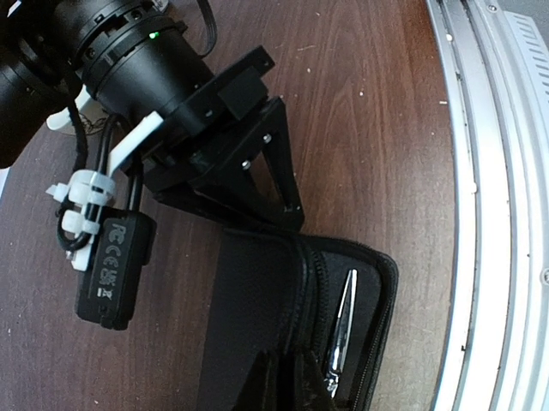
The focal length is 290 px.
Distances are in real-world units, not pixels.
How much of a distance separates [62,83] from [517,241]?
0.970 ft

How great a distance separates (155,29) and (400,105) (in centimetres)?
18.2

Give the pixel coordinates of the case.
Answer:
[250,318]

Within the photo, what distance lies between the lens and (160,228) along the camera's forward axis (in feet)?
0.772

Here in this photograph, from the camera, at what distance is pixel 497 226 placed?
162 millimetres

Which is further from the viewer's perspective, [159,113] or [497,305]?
[497,305]

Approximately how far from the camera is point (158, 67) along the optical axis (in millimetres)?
110

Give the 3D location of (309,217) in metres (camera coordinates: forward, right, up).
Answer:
(0.202, 0.019, -0.003)

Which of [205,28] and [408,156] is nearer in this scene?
[408,156]

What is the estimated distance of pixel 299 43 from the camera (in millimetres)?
251

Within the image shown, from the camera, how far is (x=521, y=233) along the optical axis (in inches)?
6.08

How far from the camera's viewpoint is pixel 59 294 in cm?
25.7

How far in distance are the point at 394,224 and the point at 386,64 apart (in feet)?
0.471

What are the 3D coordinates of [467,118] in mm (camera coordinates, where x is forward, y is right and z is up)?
(187, 147, 75)

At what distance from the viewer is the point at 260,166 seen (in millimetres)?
223

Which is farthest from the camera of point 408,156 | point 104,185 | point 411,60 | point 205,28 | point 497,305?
point 205,28

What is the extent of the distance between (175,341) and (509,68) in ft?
1.232

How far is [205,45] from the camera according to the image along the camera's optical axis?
0.951 feet
